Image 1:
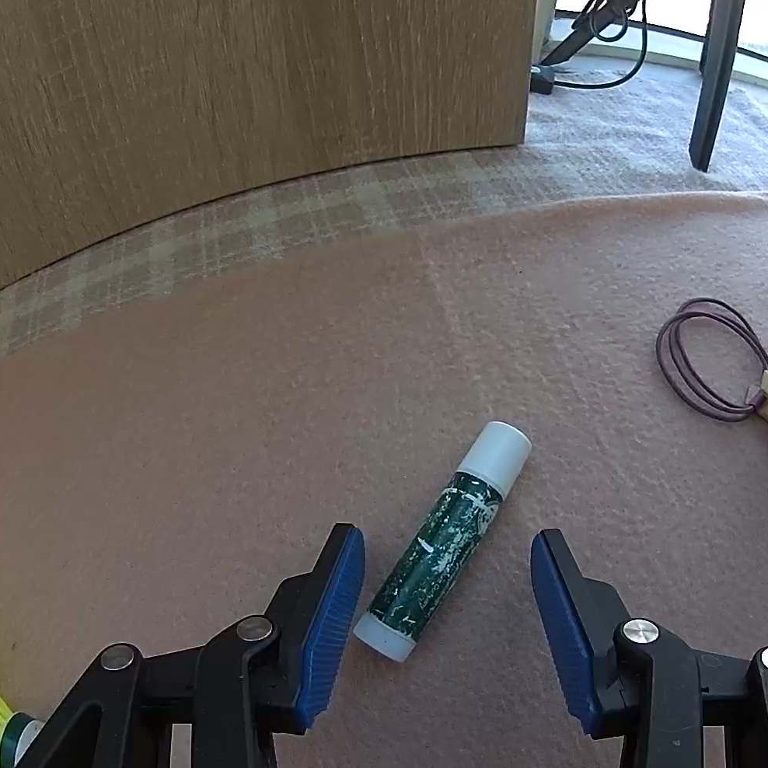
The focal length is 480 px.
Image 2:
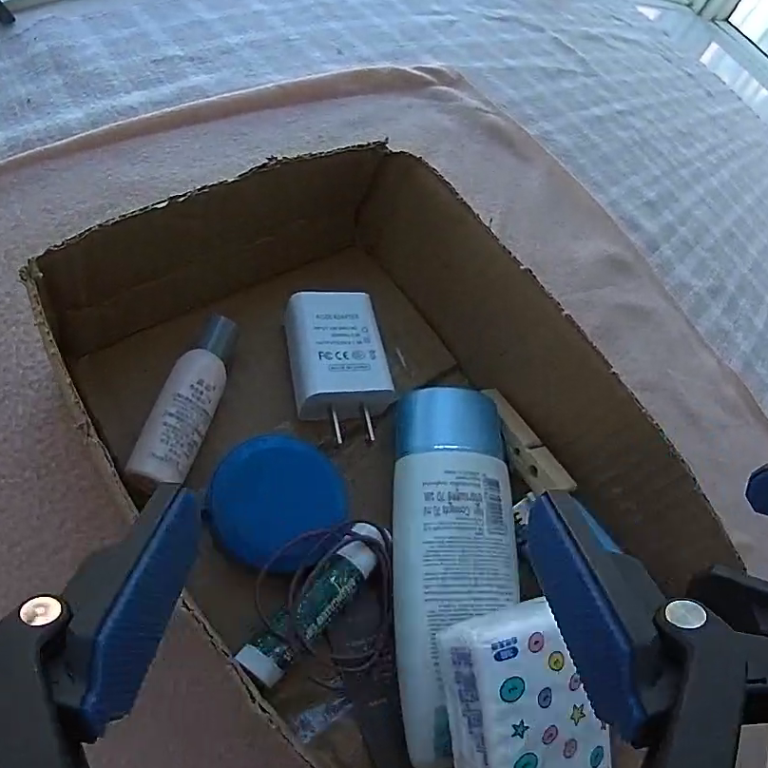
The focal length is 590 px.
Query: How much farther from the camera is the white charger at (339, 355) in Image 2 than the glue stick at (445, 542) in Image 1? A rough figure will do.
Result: 0.10 meters.
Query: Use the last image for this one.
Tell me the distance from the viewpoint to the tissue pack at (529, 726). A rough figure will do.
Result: 0.13 meters.
